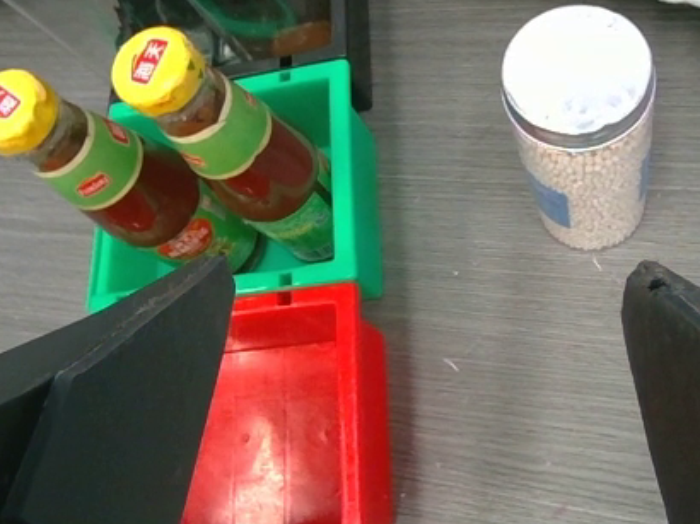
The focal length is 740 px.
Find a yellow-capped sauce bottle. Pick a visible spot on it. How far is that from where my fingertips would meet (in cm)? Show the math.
Where the fingertips would meet: pixel (420, 276), depth ~ 14.9 cm
Yellow-capped sauce bottle: pixel (120, 176), depth ~ 32.1 cm
Forward = object depth - fingertip depth = 32.1 - 14.9 = 17.2 cm
Right of the fingertips ~ -13.4 cm
Down from the fingertips ~ -2.2 cm
Total distance = sqrt(forward**2 + right**2 + down**2) = sqrt(17.2**2 + (-13.4)**2 + (-2.2)**2) = 21.9 cm
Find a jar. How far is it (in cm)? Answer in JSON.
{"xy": [577, 74], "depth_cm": 27.6}
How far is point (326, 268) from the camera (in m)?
0.347
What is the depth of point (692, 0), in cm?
37.1
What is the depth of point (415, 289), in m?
0.418
